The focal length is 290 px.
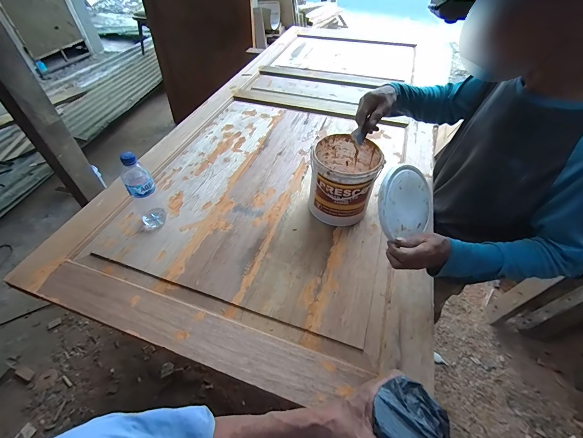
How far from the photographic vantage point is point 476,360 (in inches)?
55.87

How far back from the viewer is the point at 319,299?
68.1 cm

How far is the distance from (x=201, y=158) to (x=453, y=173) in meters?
0.807

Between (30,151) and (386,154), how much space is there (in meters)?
2.445

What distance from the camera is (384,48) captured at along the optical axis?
178.7cm

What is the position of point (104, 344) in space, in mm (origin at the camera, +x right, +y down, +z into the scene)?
(-921, 613, 1392)

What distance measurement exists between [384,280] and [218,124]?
91.1 centimetres

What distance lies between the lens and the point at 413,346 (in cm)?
61.3

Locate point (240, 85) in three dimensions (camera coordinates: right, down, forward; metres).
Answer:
(-0.266, -0.692, 1.443)

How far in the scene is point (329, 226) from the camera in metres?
0.835

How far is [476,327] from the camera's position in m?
1.500

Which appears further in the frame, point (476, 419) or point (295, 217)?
point (476, 419)

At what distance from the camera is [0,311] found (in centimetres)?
150.0

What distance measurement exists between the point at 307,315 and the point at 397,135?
2.746 ft

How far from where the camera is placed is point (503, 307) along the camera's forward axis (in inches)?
58.41

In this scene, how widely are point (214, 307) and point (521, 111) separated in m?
0.751

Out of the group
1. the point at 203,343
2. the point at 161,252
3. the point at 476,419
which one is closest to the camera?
the point at 203,343

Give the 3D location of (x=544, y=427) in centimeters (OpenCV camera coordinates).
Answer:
(106.8, 88.0, 128.0)

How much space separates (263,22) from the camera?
243.1cm

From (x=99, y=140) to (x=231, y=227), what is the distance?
7.511ft

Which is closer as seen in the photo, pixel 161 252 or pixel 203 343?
pixel 203 343

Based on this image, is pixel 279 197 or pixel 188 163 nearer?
pixel 279 197

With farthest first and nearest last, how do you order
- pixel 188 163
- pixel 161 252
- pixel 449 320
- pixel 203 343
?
pixel 449 320 > pixel 188 163 > pixel 161 252 > pixel 203 343
